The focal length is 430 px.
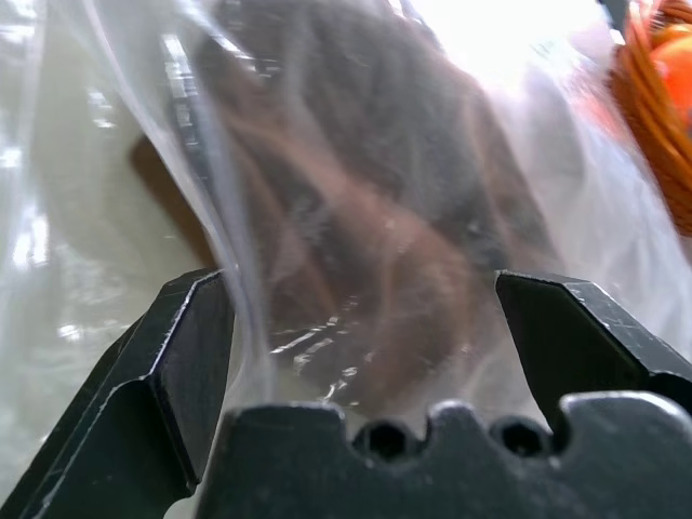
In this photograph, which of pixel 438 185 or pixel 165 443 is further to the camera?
pixel 438 185

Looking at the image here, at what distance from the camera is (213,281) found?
88mm

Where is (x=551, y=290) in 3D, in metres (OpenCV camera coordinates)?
(0.040, 0.006, 0.081)

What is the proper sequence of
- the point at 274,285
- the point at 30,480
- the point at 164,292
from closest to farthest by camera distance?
the point at 30,480 → the point at 164,292 → the point at 274,285

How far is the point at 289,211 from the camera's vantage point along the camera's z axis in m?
0.12

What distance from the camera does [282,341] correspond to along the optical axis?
110mm

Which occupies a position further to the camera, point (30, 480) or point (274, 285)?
point (274, 285)

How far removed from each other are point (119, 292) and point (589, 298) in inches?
4.09

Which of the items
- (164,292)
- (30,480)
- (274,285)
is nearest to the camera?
(30,480)

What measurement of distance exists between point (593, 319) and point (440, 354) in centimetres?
6.4

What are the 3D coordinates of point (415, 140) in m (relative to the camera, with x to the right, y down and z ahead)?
(0.025, -0.041, 0.147)

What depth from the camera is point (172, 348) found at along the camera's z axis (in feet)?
0.21

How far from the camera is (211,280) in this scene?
8.6 cm

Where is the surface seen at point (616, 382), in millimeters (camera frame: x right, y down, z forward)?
(41, 19, 64)

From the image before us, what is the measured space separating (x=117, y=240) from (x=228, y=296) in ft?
0.12

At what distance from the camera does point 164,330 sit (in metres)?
0.07

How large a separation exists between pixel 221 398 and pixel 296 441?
0.04 m

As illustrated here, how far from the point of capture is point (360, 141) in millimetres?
136

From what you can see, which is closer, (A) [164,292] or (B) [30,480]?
(B) [30,480]

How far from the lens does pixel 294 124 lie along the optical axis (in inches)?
4.88

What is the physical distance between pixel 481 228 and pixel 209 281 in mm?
102

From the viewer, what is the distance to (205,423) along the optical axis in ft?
0.25

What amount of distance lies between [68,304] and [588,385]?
110mm
